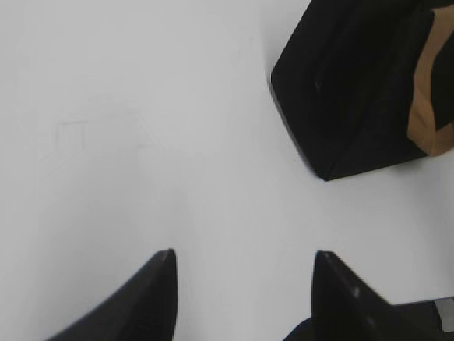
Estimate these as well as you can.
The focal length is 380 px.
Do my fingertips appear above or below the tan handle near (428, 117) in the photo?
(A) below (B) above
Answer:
(A)
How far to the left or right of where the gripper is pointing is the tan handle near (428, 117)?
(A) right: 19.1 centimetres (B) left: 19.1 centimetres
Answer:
(A)
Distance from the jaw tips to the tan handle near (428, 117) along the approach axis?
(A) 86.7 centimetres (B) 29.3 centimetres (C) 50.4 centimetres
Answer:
(B)
